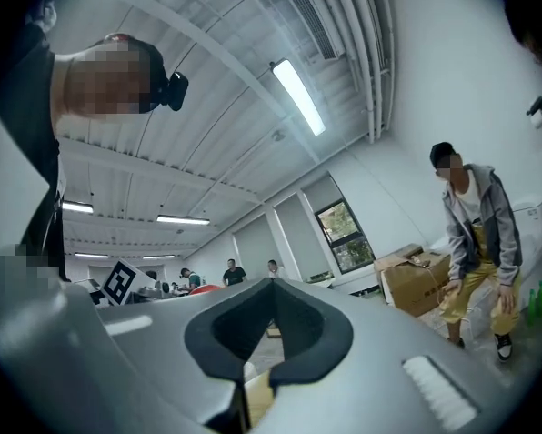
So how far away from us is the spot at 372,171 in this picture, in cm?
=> 215.8 centimetres
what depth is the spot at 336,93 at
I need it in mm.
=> 1416 millimetres
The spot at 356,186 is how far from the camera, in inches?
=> 92.5 inches
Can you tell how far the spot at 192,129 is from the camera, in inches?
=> 55.0 inches
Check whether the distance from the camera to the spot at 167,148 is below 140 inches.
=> yes
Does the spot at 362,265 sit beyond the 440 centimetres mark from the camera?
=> no
